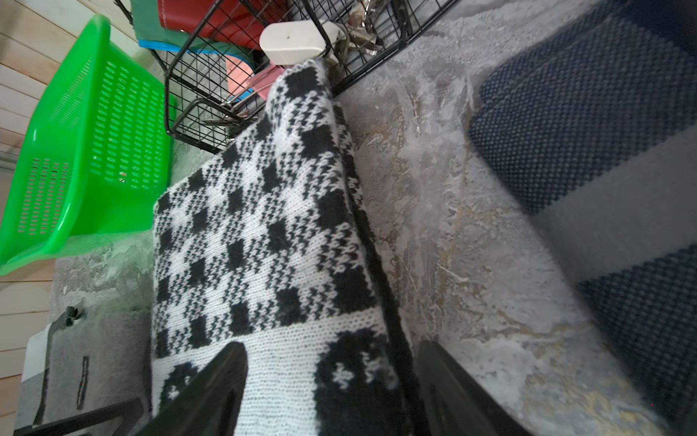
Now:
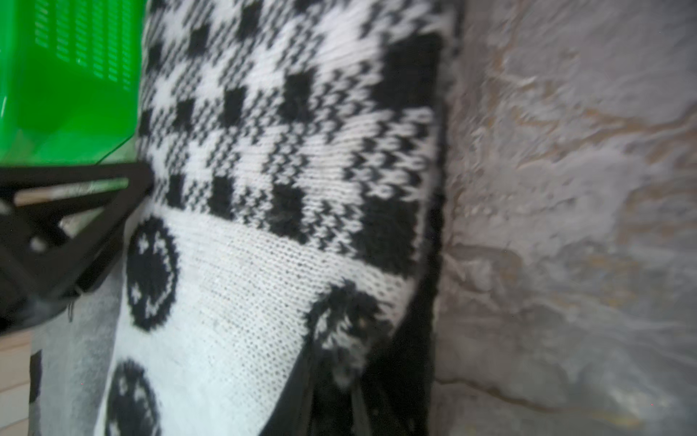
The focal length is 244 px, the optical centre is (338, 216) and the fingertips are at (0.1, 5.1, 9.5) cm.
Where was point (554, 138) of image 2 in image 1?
[481, 325]
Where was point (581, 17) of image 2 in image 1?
[492, 247]
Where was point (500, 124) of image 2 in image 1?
[447, 305]
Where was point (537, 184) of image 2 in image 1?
[472, 356]
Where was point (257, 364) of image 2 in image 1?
out of view
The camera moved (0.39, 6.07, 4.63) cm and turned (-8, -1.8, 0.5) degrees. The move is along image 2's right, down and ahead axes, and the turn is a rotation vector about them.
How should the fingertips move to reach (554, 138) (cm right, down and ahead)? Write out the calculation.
Same point in image 1: (481, 325)
Lens distortion: small, but non-square pixels can throw off triangulation
Depth: about 8.7 cm
Right of the camera: about 7.7 cm
Down from the camera: about -2.6 cm
Offset = (right, down, depth) - fingertips = (7.7, -2.6, 8.7) - (0.1, 5.1, 9.5) = (7.6, -7.7, -0.8) cm
Between the fingers? no
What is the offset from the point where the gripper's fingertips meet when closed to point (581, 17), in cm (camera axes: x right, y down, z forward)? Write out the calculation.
Same point in image 1: (492, 247)
Lens distortion: small, but non-square pixels can throw off triangulation
Depth: about 8.4 cm
Right of the camera: about 8.5 cm
Down from the camera: about -6.4 cm
Offset = (right, down, depth) - fingertips = (8.5, -6.4, 8.4) - (0.1, 5.1, 9.5) = (8.4, -11.5, -1.1) cm
Between the fingers? no
